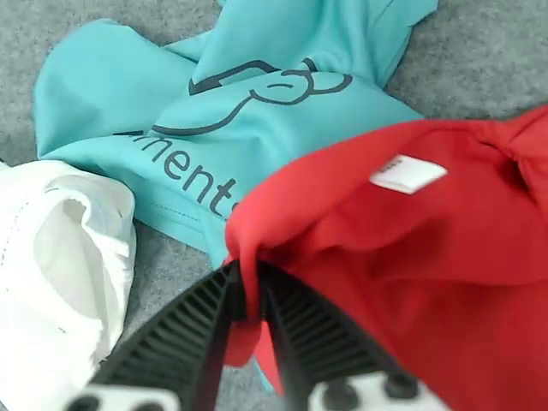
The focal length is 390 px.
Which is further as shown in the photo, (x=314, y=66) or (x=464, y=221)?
(x=314, y=66)

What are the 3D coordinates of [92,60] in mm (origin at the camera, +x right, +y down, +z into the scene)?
(-100, -81, 214)

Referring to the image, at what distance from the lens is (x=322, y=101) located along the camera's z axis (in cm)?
16.5

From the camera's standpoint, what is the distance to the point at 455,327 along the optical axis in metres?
0.16

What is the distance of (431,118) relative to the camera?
0.663 feet

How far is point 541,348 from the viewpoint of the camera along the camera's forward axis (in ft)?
0.53

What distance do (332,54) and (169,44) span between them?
0.337ft

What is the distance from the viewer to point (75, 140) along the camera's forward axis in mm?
217

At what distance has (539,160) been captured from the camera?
6.51 inches

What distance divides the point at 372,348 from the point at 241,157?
0.10 metres

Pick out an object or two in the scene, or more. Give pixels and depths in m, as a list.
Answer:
- small white neck label (410,174): 0.148 m

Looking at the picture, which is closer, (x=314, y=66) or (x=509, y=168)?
(x=509, y=168)

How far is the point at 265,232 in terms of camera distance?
0.13 m

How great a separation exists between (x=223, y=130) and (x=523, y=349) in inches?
6.28

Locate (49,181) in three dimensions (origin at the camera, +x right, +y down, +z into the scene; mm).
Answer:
(-101, -11, 175)

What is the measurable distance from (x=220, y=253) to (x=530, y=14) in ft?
0.67

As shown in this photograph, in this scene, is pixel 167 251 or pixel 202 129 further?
pixel 167 251

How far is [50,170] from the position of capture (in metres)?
0.19
